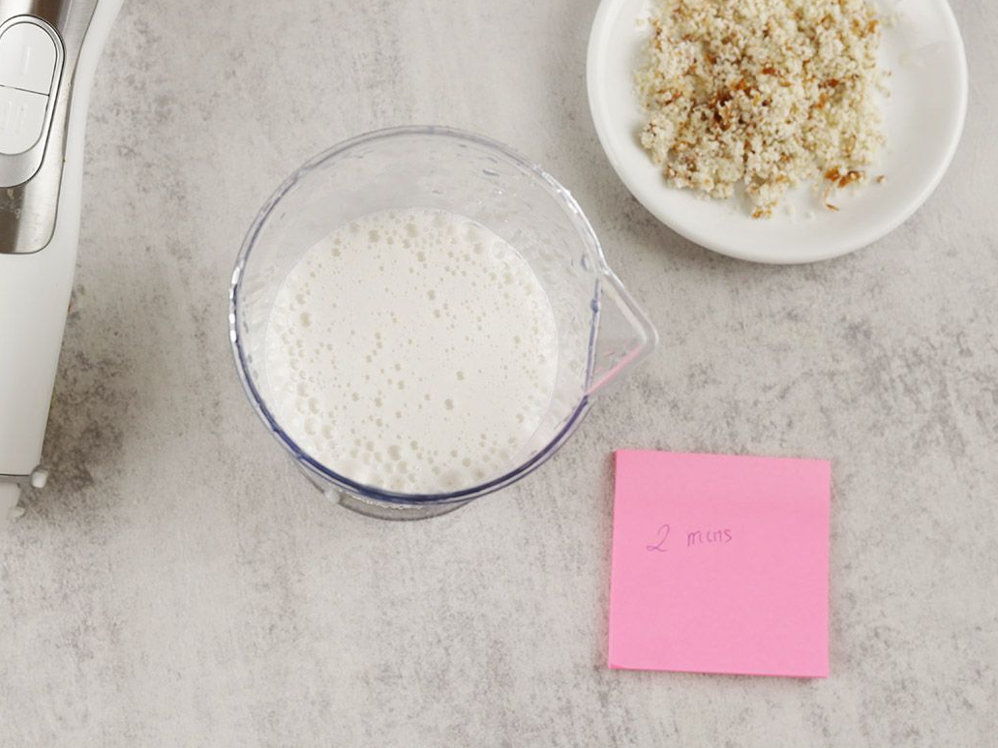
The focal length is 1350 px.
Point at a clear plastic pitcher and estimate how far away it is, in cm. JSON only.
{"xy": [473, 197], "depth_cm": 43.8}
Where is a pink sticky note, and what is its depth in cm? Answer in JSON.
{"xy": [719, 565], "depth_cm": 46.8}
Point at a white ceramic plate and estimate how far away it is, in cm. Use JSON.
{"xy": [902, 107], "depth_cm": 47.8}
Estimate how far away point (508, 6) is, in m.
0.486
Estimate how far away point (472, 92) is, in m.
0.483
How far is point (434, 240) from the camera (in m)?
0.429
